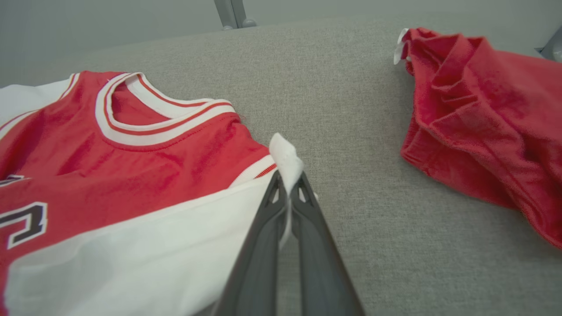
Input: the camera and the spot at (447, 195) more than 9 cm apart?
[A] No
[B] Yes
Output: [B] Yes
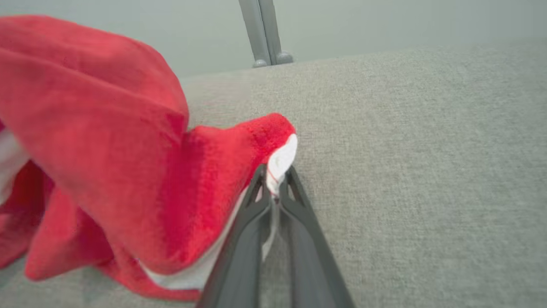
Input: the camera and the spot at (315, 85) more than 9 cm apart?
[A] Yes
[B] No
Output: [A] Yes
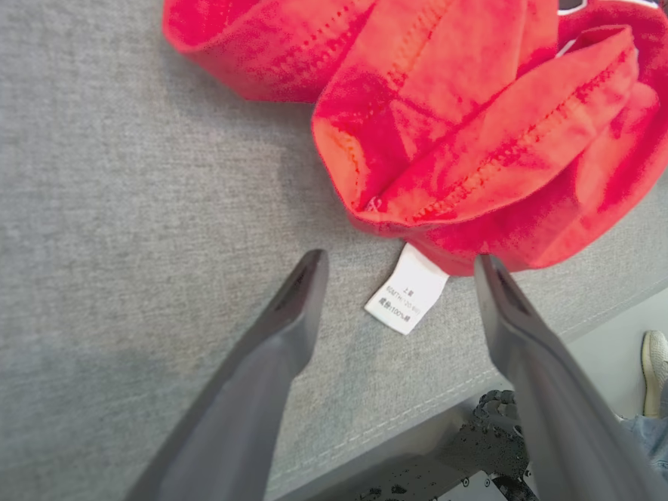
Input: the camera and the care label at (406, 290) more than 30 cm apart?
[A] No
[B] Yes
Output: [A] No
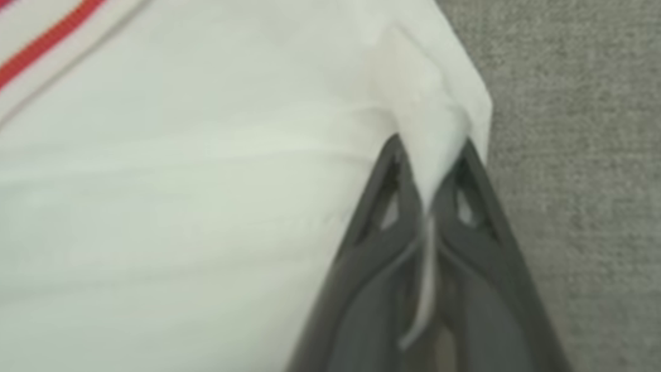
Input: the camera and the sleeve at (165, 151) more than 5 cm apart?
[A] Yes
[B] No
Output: [A] Yes
